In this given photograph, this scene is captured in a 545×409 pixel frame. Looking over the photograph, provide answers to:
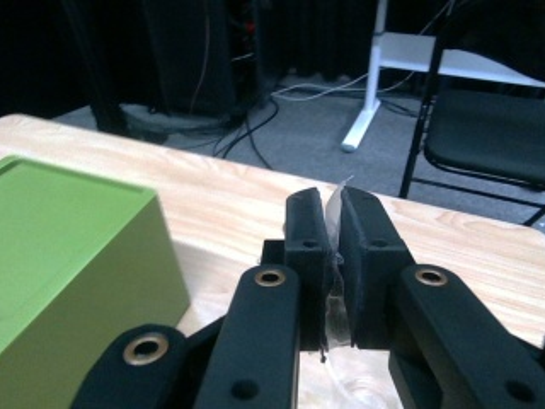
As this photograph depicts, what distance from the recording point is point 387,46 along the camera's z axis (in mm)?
1573

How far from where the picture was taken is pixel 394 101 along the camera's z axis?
1.859m

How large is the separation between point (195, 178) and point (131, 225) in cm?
24.7

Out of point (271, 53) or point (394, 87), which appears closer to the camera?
point (271, 53)

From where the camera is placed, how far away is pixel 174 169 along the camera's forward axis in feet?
1.611

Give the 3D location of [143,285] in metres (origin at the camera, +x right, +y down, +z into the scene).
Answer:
(-0.088, 0.056, 0.259)

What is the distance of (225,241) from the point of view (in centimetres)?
38.9

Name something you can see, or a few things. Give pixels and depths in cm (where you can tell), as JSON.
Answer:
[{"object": "thin clear wrapper", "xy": [332, 256]}, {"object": "green lid", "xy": [34, 256], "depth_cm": 21.8}]

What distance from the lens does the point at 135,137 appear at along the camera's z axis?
1633 millimetres

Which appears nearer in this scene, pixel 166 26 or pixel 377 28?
pixel 166 26

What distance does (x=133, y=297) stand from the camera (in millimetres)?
252

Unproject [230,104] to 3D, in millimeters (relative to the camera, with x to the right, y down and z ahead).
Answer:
(-177, -428, 1600)

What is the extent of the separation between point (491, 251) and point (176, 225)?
0.330 meters

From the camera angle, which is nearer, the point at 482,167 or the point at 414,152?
the point at 482,167

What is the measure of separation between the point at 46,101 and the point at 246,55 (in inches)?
31.36

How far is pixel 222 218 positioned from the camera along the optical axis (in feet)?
1.362

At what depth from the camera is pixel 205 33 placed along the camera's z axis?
139.1 cm
